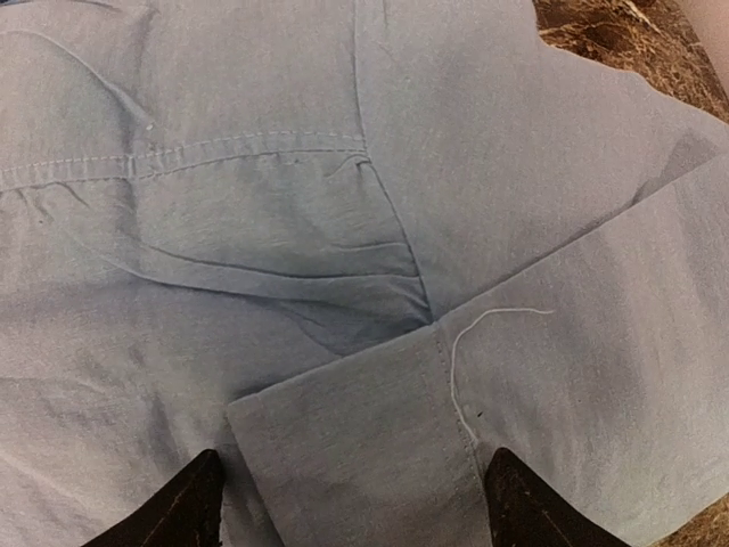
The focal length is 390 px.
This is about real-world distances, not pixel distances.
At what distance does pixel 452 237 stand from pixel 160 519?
0.10m

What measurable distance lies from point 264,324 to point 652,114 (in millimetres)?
181

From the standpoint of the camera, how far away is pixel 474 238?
109 millimetres

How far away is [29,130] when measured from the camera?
0.10 m

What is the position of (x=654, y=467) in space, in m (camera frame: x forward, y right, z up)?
(0.102, 0.110, -0.071)

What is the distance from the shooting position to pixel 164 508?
2.47 inches

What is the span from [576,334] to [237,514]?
0.11 metres

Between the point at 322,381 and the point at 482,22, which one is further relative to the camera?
the point at 482,22

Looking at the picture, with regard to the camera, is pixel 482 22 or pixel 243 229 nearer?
pixel 243 229

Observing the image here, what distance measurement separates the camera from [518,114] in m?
0.12

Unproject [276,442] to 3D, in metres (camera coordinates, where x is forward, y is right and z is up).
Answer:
(0.095, -0.021, -0.044)

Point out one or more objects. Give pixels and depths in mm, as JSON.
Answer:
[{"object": "folded cuff", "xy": [375, 456], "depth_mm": 95}]

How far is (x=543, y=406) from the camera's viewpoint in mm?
101

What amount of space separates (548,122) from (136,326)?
149 mm

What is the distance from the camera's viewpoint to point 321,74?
11.7cm

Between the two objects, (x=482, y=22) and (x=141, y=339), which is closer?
(x=141, y=339)

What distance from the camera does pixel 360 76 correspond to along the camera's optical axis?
0.12 metres

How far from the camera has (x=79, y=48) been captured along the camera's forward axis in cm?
11.1
